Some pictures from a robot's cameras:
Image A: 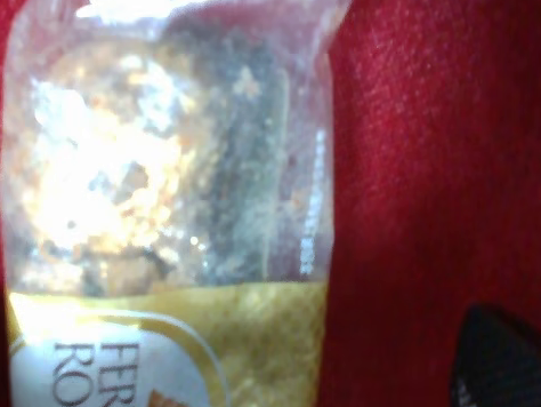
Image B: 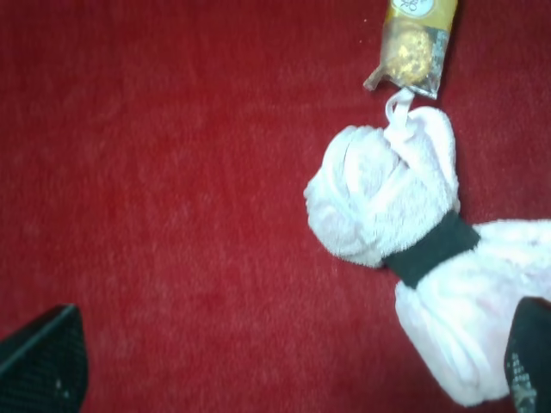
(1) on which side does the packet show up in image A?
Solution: left
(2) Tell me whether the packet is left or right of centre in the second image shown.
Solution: right
